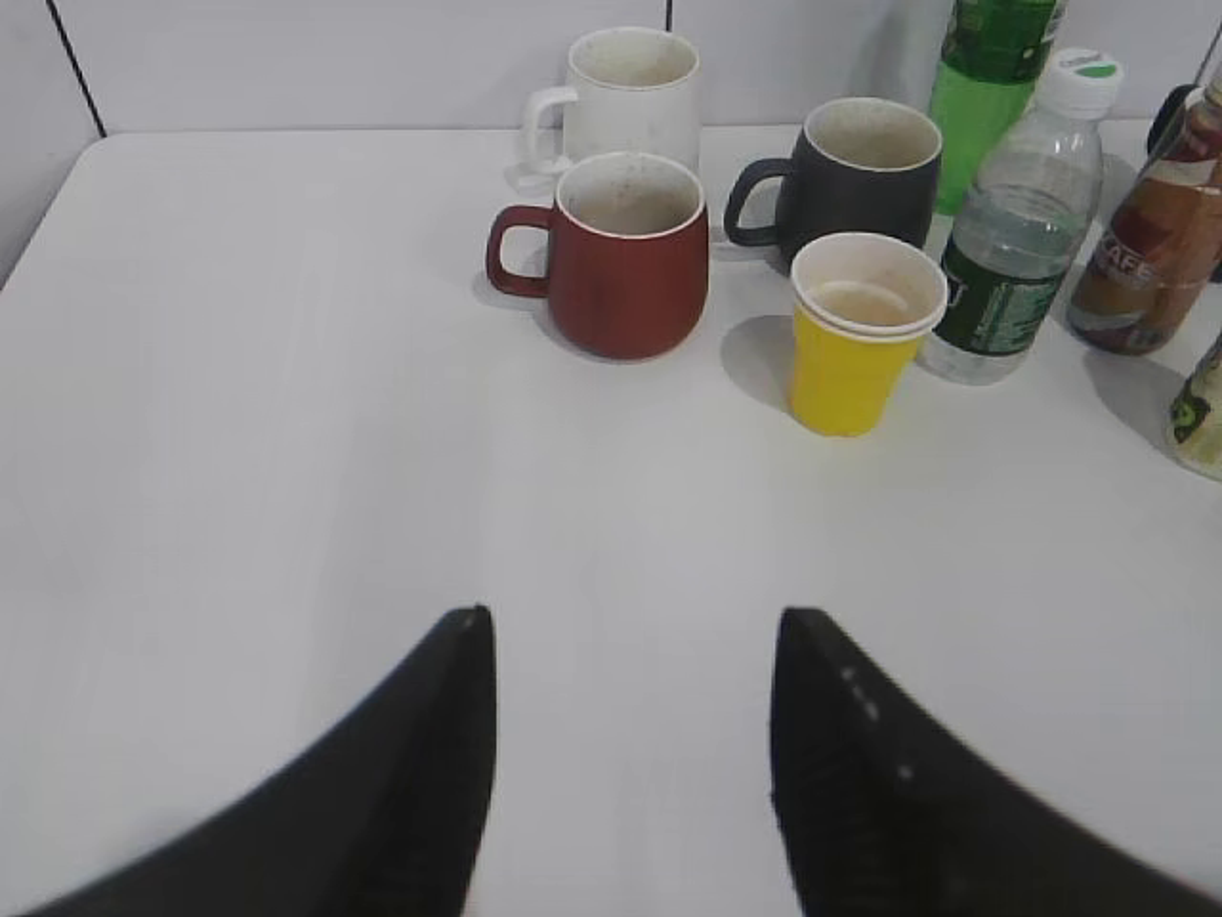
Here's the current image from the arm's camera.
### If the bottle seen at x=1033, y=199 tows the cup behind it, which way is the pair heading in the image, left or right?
Right.

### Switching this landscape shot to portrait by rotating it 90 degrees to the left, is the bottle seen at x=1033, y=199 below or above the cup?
Above.

